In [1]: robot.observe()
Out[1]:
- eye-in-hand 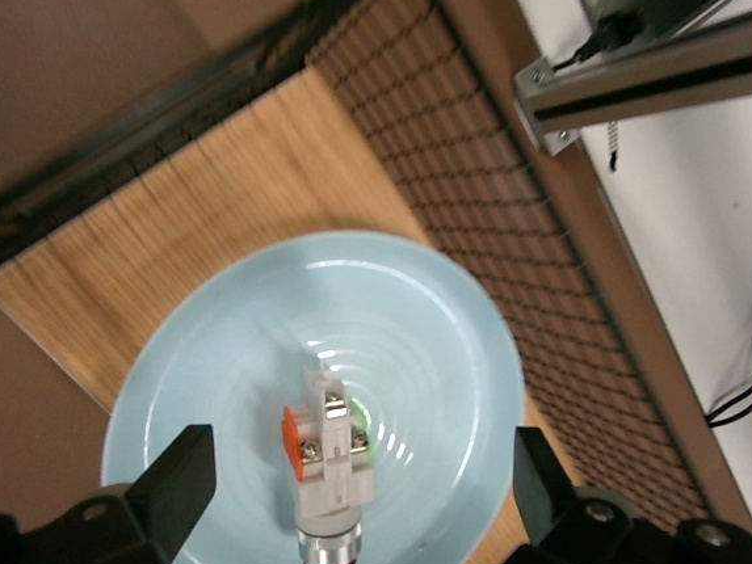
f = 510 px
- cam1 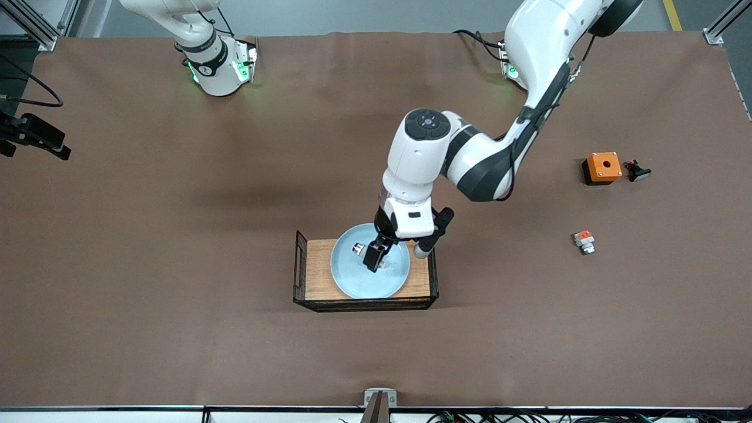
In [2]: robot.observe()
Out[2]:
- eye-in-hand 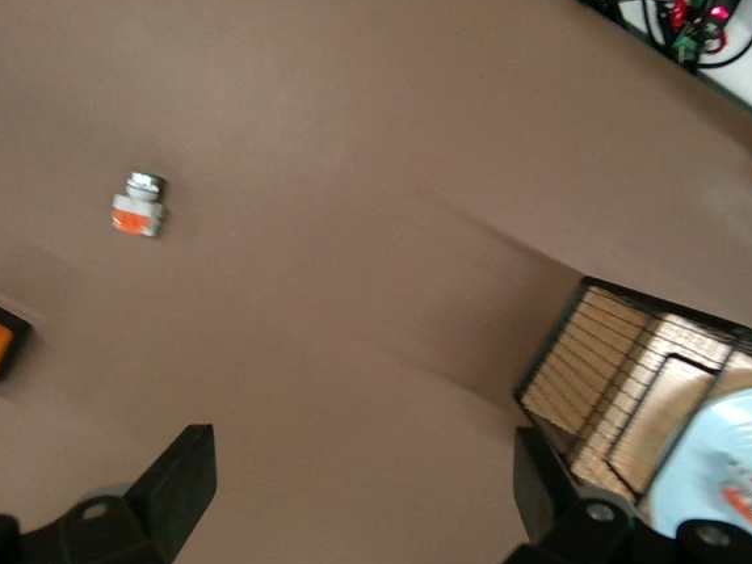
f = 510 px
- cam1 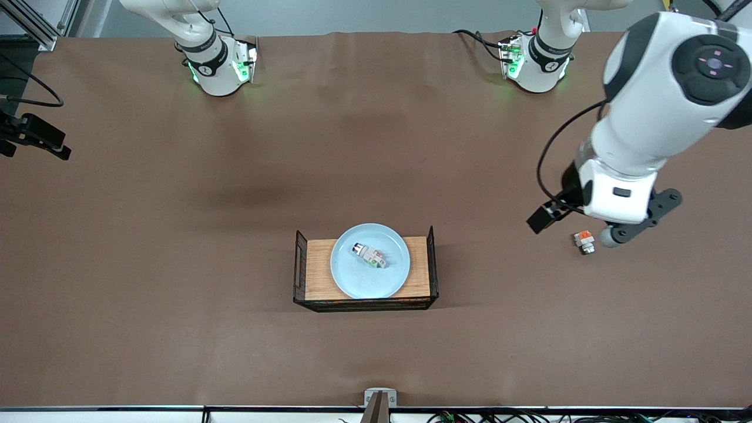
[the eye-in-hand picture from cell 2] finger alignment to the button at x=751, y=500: 282 mm to the right, 140 mm down
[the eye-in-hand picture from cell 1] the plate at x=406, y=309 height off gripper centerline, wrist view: 34 mm up
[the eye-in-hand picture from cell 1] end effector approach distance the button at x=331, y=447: 32 mm
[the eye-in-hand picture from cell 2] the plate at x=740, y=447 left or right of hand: Right
